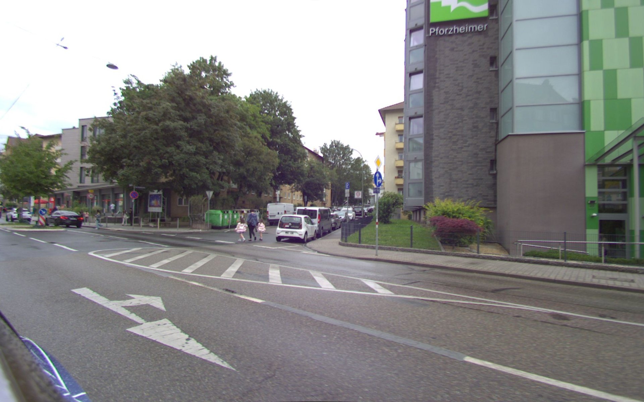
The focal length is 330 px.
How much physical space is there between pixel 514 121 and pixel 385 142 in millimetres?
47409

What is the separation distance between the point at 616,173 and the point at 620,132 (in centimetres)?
447

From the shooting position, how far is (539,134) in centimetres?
1469

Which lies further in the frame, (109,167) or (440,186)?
(109,167)

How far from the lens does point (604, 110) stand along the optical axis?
14.1 meters

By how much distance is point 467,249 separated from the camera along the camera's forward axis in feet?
45.5

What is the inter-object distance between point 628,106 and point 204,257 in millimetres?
17954

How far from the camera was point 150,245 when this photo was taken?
14878 millimetres

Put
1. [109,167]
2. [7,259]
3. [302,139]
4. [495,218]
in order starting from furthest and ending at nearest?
[302,139] > [109,167] > [495,218] > [7,259]

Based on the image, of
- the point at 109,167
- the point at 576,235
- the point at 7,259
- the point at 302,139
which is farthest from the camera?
the point at 302,139

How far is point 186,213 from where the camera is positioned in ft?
150

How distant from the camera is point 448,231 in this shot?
12.6 m

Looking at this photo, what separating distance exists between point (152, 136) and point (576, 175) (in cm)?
2646

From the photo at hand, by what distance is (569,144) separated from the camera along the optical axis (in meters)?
14.4

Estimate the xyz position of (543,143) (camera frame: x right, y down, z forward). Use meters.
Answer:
(9.91, -2.41, 14.65)

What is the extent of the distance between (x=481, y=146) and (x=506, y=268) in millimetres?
9112

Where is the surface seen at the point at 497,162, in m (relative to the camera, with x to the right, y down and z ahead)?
(9.10, -1.81, 16.89)

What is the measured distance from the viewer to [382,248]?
14.1m

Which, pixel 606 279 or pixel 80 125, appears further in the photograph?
pixel 80 125

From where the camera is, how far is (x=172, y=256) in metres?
11.2

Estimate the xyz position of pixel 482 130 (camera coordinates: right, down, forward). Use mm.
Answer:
(8462, -3471, 17162)

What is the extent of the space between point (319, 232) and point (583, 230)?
13.4m

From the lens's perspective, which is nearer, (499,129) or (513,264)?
(513,264)
